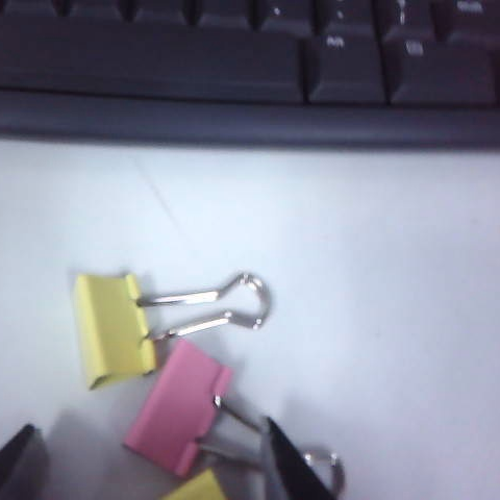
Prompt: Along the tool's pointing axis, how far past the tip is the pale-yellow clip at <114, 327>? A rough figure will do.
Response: Around 1 cm forward.

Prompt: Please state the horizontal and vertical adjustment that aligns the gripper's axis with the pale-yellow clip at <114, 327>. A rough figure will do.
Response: Just 1 cm to the left and 2 cm up.

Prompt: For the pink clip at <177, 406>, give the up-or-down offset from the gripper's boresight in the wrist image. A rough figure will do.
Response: 1 cm up in the wrist view.

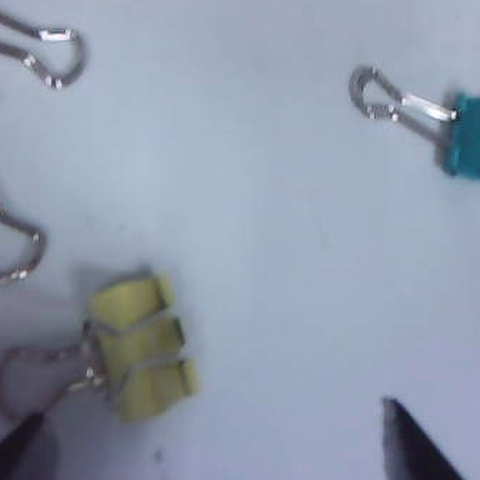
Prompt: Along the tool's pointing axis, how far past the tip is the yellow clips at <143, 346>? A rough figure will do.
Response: Around 3 cm forward.

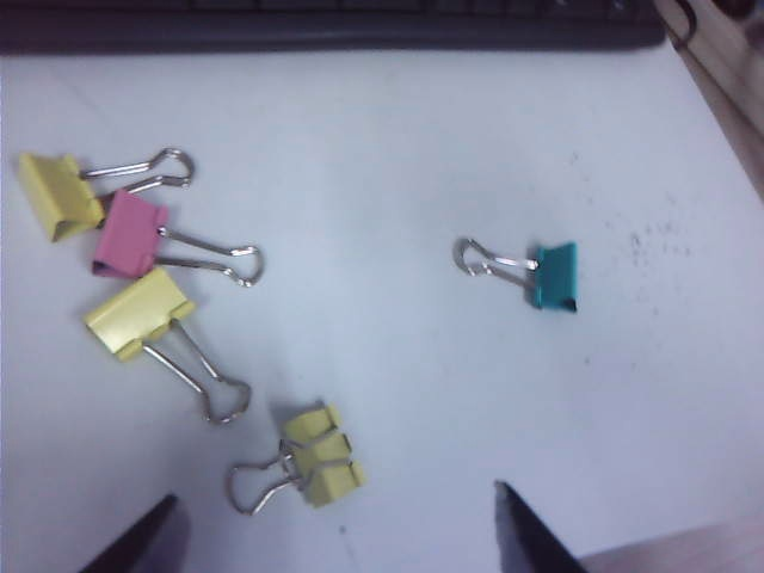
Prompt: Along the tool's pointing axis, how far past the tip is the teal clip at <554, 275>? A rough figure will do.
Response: Around 12 cm forward.

